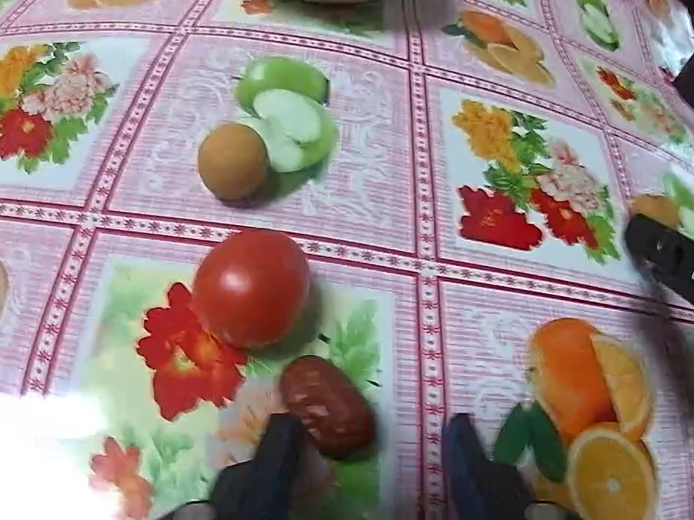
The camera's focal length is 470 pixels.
* **the tomato near column 250, row 282 camera distance:** 11.8 cm
* **breadth of the tomato near column 250, row 282:** 3.0 cm
